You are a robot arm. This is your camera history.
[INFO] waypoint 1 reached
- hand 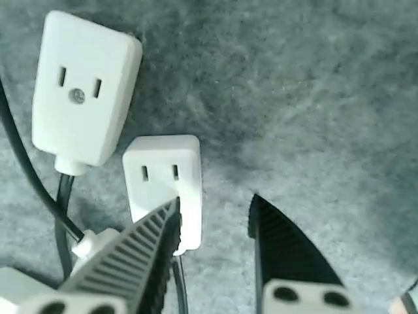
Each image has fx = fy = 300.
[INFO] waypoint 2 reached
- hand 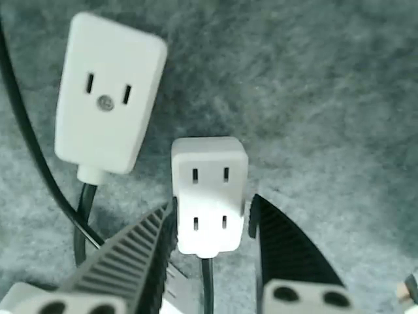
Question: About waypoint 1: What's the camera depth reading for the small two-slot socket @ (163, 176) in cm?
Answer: 12.3 cm

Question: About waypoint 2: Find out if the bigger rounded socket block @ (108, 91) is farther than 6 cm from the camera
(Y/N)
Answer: Y

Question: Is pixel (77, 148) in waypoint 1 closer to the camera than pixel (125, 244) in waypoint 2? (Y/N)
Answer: N

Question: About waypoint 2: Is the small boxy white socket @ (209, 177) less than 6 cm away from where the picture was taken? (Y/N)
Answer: N

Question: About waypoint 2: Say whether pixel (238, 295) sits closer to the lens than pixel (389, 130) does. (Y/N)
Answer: N

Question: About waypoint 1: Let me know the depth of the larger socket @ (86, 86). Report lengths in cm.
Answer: 11.0 cm

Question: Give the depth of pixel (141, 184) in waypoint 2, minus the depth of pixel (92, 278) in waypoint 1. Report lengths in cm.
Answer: 6.0 cm

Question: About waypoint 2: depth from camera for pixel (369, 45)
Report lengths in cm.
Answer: 11.9 cm

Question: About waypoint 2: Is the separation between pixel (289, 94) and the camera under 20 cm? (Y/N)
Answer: Y

